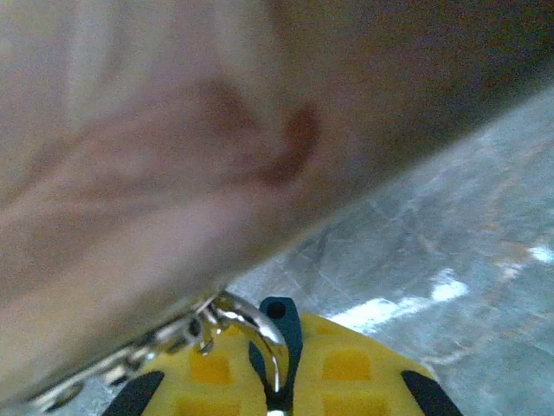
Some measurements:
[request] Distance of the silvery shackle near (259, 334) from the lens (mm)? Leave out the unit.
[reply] 73
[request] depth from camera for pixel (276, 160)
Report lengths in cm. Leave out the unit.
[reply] 11.3
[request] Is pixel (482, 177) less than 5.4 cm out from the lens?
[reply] No
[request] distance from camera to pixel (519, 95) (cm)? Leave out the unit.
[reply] 9.3
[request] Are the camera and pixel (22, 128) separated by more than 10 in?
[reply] No
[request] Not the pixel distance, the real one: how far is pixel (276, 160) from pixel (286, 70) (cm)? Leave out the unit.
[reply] 3.0
